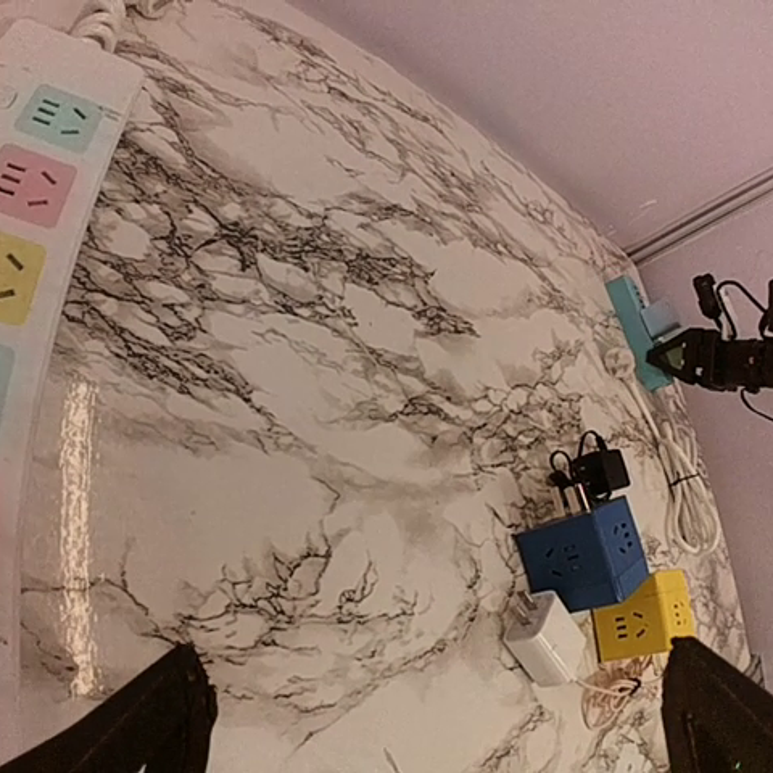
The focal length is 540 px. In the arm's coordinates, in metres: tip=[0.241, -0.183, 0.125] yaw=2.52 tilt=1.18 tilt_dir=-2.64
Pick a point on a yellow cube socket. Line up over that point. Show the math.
Yellow cube socket: at (640, 627)
Spot straight below the gripper: (192, 673)
Gap right in the picture ≈ 0.293 m
Gap up in the picture ≈ 0.036 m
Picture right, in the arm's axes = (cos(yaw), sin(yaw)) = (cos(2.52), sin(2.52)) = (-0.813, 0.582)
Picture up, in the arm's axes = (-sin(yaw), cos(yaw)) = (-0.582, -0.813)
Move = gap right · picture right + gap up · picture up = 0.293 · (-0.813, 0.582) + 0.036 · (-0.582, -0.813) = (-0.259, 0.141) m
Target = tip + move = (0.241, -0.183) + (-0.259, 0.141) = (-0.018, -0.042) m
Length of the move = √((-0.259)² + 0.141²) = 0.295 m
Lined up before moving (within 0.02 m)? 0.295 ≥ 0.02, so no
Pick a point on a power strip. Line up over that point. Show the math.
Power strip: at (4, 177)
Spot straight below the gripper: (192, 673)
Gap right in the picture ≈ -0.127 m
Gap up in the picture ≈ 0.144 m
Picture right, in the arm's axes = (cos(yaw), sin(yaw)) = (cos(2.52), sin(2.52)) = (-0.813, 0.582)
Picture up, in the arm's axes = (-sin(yaw), cos(yaw)) = (-0.582, -0.813)
Move = gap right · picture right + gap up · picture up = -0.127 · (-0.813, 0.582) + 0.144 · (-0.582, -0.813) = (0.019, -0.191) m
Target = tip + move = (0.241, -0.183) + (0.019, -0.191) = (0.260, -0.374) m
Length of the move = √(0.019² + (-0.191)²) = 0.192 m
Lined up before moving (within 0.02 m)? 0.192 ≥ 0.02, so no
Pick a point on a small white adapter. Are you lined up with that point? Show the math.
Small white adapter: at (546, 643)
Spot straight below the gripper: (192, 673)
Gap right in the picture ≈ 0.187 m
Gap up in the picture ≈ 0.026 m
Picture right, in the arm's axes = (cos(yaw), sin(yaw)) = (cos(2.52), sin(2.52)) = (-0.813, 0.582)
Picture up, in the arm's axes = (-sin(yaw), cos(yaw)) = (-0.582, -0.813)
Move = gap right · picture right + gap up · picture up = 0.187 · (-0.813, 0.582) + 0.026 · (-0.582, -0.813) = (-0.167, 0.088) m
Target = tip + move = (0.241, -0.183) + (-0.167, 0.088) = (0.074, -0.095) m
Length of the move = √((-0.167)² + 0.088²) = 0.189 m
Lined up (within 0.02 m)? 0.189 ≥ 0.02, so no
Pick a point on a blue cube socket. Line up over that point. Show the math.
Blue cube socket: at (586, 556)
Spot straight below the gripper: (192, 673)
Gap right in the picture ≈ 0.209 m
Gap up in the picture ≈ 0.076 m
Picture right, in the arm's axes = (cos(yaw), sin(yaw)) = (cos(2.52), sin(2.52)) = (-0.813, 0.582)
Picture up, in the arm's axes = (-sin(yaw), cos(yaw)) = (-0.582, -0.813)
Move = gap right · picture right + gap up · picture up = 0.209 · (-0.813, 0.582) + 0.076 · (-0.582, -0.813) = (-0.214, 0.060) m
Target = tip + move = (0.241, -0.183) + (-0.214, 0.060) = (0.027, -0.123) m
Length of the move = √((-0.214)² + 0.060²) = 0.222 m
Lined up before moving (within 0.02 m)? 0.222 ≥ 0.02, so no
